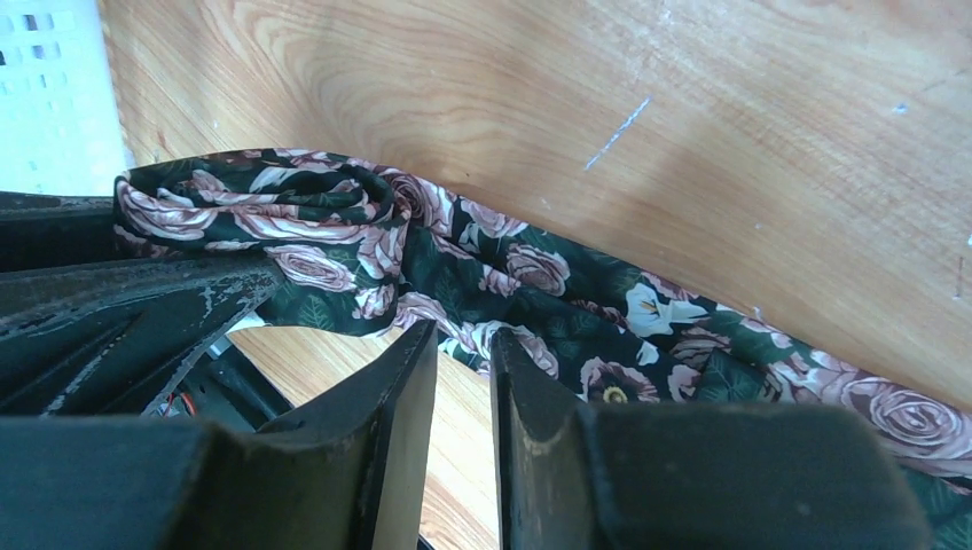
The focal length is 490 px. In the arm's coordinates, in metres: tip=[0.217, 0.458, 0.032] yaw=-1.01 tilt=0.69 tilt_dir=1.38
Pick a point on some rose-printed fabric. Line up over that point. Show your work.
Rose-printed fabric: at (393, 252)
Going straight down, the gripper lands at: (466, 327)
Gap right in the image ≈ -0.012 m
Gap up in the image ≈ 0.028 m
Image right, in the arm's axes = (cos(yaw), sin(yaw)) = (cos(-1.01), sin(-1.01)) = (0.532, -0.847)
Image up, in the arm's axes = (-sin(yaw), cos(yaw)) = (0.847, 0.532)
Move = gap right × image right + gap up × image up = -0.012 × (0.532, -0.847) + 0.028 × (0.847, 0.532) = (0.017, 0.025) m
Goal = tip + move = (0.217, 0.458) + (0.017, 0.025) = (0.234, 0.483) m
Length of the move = √(0.017² + 0.025²) = 0.030 m
Lined up to begin with (within 0.02 m)? 0.030 ≥ 0.02, so no
